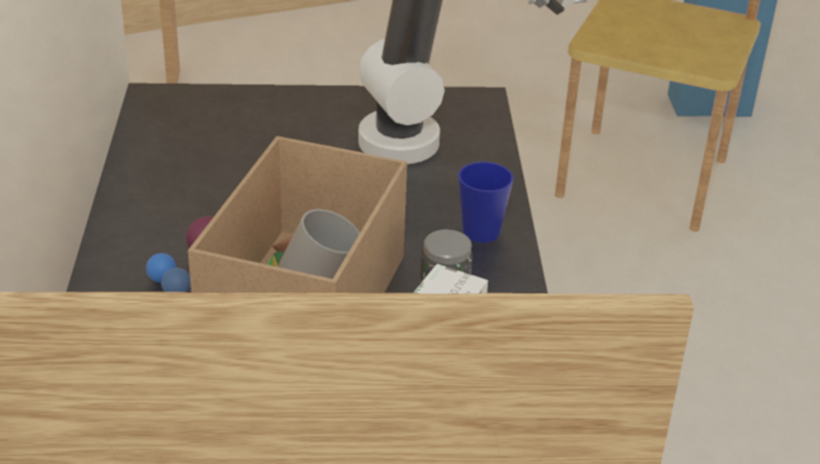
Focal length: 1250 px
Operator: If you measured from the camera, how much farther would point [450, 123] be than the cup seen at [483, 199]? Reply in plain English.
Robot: About 1.1 feet.
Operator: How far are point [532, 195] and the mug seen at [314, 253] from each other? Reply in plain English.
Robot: It comes to 6.3 feet.
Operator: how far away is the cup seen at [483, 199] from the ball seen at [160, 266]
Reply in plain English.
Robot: That's roughly 1.6 feet.
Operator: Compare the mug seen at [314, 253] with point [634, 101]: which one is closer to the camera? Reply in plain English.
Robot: The mug seen at [314, 253] is nearer the lens.
